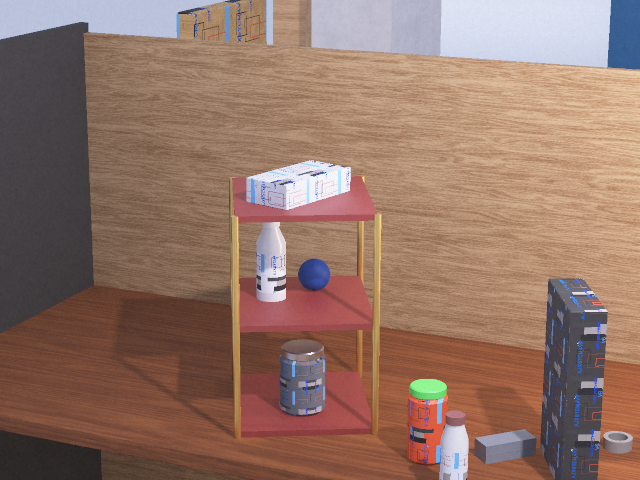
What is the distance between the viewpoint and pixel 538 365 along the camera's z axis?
276.5 centimetres

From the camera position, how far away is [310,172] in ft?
8.02

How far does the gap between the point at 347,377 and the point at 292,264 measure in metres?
0.42

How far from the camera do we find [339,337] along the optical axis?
2912mm

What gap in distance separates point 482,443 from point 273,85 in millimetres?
943

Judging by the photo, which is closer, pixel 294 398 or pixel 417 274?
pixel 294 398

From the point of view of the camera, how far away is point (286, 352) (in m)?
2.47

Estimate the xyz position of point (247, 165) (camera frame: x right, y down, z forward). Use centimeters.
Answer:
(-15.0, -15.4, 300.4)

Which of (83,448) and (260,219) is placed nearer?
(260,219)

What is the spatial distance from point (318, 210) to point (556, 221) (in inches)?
23.76

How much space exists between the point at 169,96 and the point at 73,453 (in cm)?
83.5

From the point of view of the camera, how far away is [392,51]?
4.66m

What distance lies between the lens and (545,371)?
2344 millimetres

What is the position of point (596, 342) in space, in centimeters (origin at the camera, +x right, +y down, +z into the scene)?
(41.3, 15.3, 217.1)

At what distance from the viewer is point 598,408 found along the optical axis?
220.1 cm

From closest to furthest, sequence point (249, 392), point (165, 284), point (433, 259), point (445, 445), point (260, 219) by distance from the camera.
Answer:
point (445, 445) < point (260, 219) < point (249, 392) < point (433, 259) < point (165, 284)

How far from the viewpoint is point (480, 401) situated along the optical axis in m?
2.59

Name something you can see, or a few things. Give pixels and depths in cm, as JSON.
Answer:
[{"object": "bottle", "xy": [454, 447], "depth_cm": 218.5}, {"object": "ball", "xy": [314, 274], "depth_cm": 253.2}]
